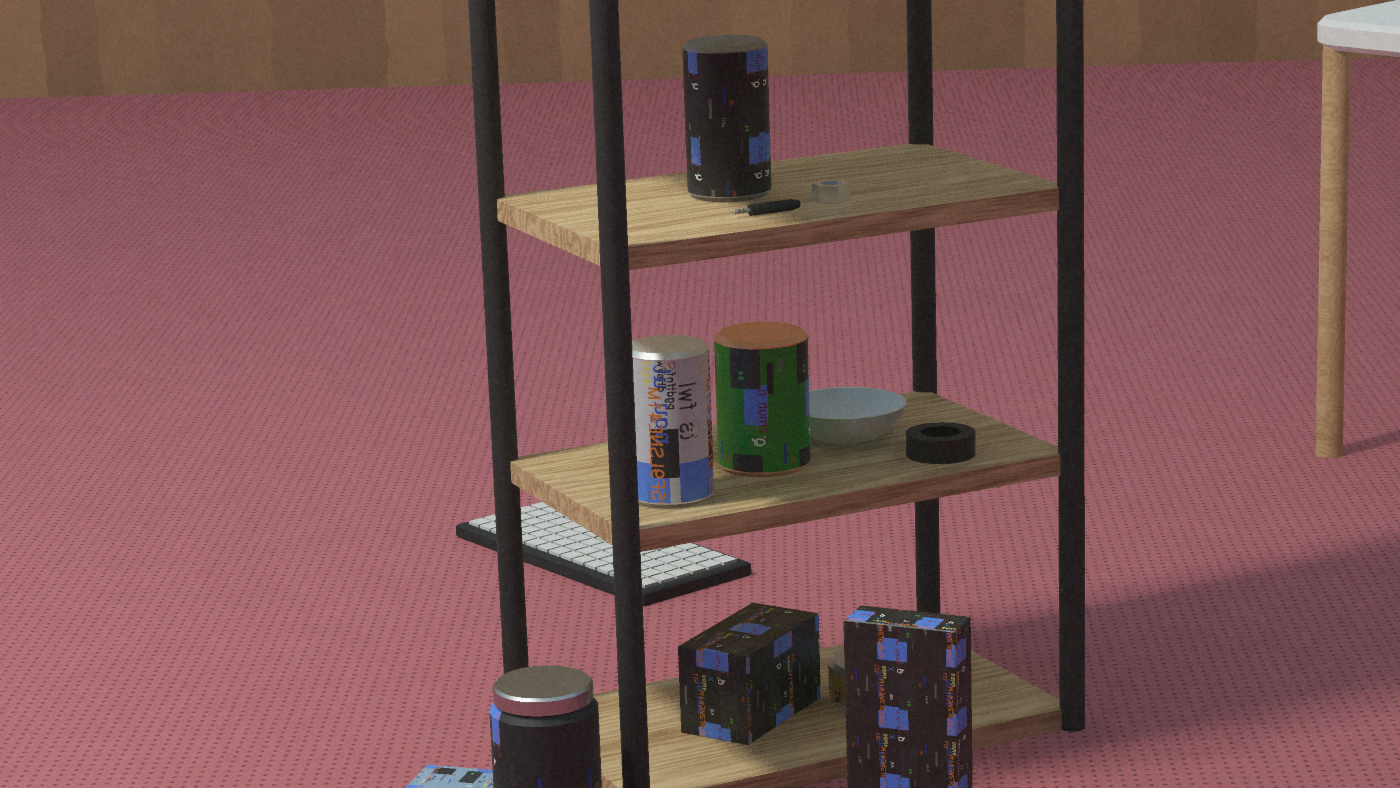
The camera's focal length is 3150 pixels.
Test: the can at (762, 399) width greater than 0.2 m? True or false?
False
How far into the scene is the nut, counting from the camera, in metres? Use a full sentence.
The depth at the nut is 2.42 m.
What's the end-to-end length of the can at (762, 399), in metres? Use a full sentence.
Physically, the can at (762, 399) is about 0.12 m in length.
Find the real distance, not the image one, between the can at (762, 399) and the roll of tape at (940, 443). I need it in metres. Use a full sentence.
Measured in 3D, the distance from the can at (762, 399) to the roll of tape at (940, 443) is 0.15 m.
Camera-to-can at (762, 399) range, in metres? Use a full sentence.
The z-distance from the camera to the can at (762, 399) is 2.46 m.
